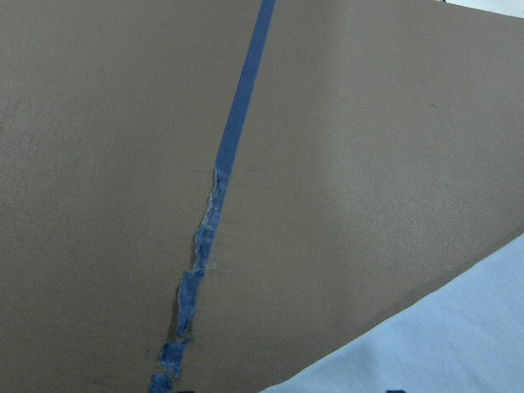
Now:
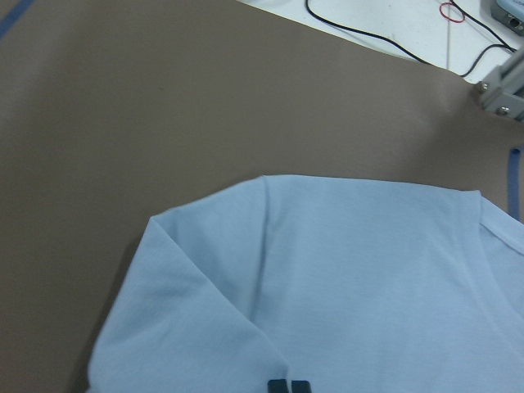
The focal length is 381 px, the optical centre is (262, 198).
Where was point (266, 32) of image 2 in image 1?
[498, 32]
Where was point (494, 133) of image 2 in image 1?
out of view
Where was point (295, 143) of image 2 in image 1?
out of view
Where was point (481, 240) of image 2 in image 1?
out of view
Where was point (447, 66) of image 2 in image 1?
out of view
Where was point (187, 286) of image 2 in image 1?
out of view
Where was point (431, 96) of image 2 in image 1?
out of view
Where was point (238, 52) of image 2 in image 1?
[485, 57]
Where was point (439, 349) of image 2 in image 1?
out of view
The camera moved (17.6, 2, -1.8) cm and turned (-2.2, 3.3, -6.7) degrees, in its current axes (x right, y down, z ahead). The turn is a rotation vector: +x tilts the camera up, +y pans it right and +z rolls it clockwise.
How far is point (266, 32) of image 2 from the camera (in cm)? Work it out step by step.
Match in image 1: (498, 32)
Lens distortion: small
With the camera's turn undone = (498, 32) rotated by (2.2, -3.3, 6.7) degrees = (490, 48)
Disparity in x = 490 - 266 = 224 px
Pixels from centre = 490 - 262 = 228 px
Depth = (focal length * move right - pixels from centre * move ahead) / disparity = (381 * 17.6 - 228 * (-1.8)) / 224 = (6705.6 - (-410.4)) / 224 = 7116 / 224 = 31.8 cm
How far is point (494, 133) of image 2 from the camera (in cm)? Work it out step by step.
Match in image 1: out of view, so can't triangulate
Depth by eye ~ 31.6 cm
